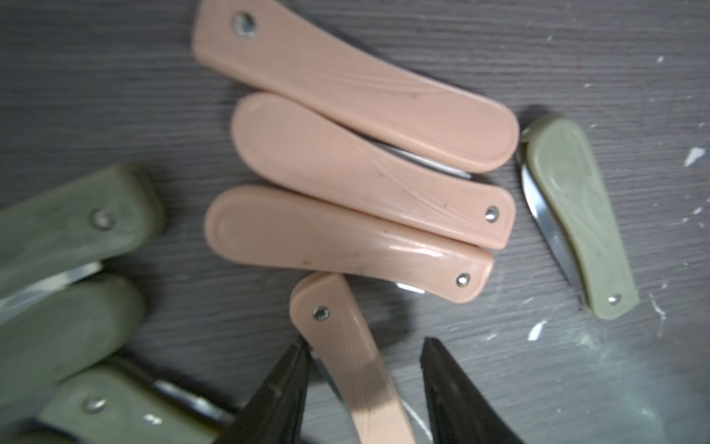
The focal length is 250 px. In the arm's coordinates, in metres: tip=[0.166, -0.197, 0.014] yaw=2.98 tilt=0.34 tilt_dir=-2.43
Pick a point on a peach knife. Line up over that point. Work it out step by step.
Peach knife: pixel (333, 319)
Going straight down, the gripper lands at: (362, 354)
Gap right in the picture: about -0.011 m
Gap up in the picture: about 0.019 m
Picture right, in the arm's axes = (cos(yaw), sin(yaw)) = (cos(2.98), sin(2.98)) = (-0.987, 0.161)
Picture up, in the arm's axes = (-sin(yaw), cos(yaw)) = (-0.161, -0.987)
Move = gap right * picture right + gap up * picture up = -0.011 * (-0.987, 0.161) + 0.019 * (-0.161, -0.987) = (0.008, -0.021) m
New position = tip + move = (0.166, -0.197) + (0.008, -0.021) = (0.174, -0.218) m
Length of the move = sqrt(0.008^2 + (-0.021)^2) = 0.022 m
Lined up already (within 0.02 m)? 0.022 >= 0.02, so no
